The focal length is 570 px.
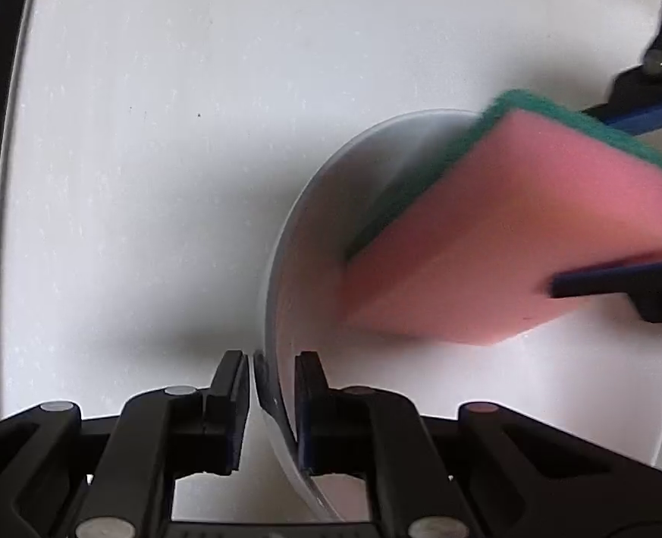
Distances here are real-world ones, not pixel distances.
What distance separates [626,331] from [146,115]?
213 millimetres

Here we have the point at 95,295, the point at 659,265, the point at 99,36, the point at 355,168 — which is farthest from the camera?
the point at 99,36

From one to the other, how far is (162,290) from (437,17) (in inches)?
8.87

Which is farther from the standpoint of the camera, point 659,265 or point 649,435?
point 649,435

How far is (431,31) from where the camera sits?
0.987ft

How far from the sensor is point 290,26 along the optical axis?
267 mm

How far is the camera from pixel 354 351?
194 millimetres

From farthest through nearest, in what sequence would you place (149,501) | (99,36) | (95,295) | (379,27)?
1. (379,27)
2. (99,36)
3. (95,295)
4. (149,501)

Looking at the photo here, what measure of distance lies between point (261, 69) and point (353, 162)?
112 millimetres

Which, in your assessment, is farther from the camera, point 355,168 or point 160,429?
point 355,168

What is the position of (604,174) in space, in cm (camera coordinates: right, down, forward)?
(6.8, -2.2, 12.6)

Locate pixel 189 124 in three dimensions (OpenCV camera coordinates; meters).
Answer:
(-0.060, -0.061, 0.231)

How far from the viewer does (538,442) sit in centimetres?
8.4

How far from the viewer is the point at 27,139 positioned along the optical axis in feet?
0.671

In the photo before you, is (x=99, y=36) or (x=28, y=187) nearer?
(x=28, y=187)

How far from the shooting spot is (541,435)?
0.085 meters

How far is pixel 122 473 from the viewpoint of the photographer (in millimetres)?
71

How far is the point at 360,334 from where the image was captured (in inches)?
7.70

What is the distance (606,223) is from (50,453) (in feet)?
0.412

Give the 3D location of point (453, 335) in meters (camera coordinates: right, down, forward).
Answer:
(0.045, 0.024, 0.203)

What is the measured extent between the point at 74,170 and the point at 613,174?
0.191 metres

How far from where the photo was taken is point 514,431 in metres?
0.088

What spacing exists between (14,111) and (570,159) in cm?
21.1
